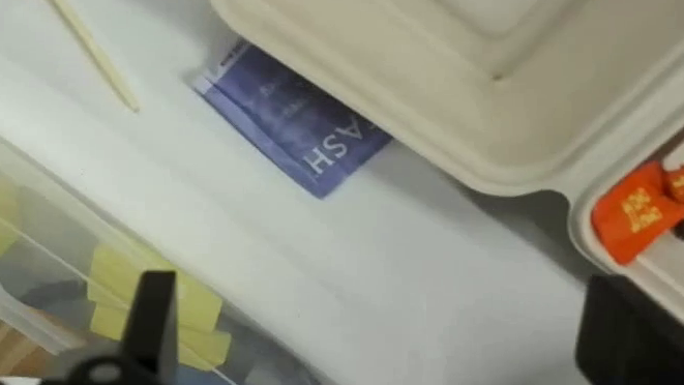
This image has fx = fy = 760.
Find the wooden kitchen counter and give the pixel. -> I can't find the wooden kitchen counter in this picture.
What's the depth of the counter at column 446, row 292 in this frame? -> approx. 0.360 m
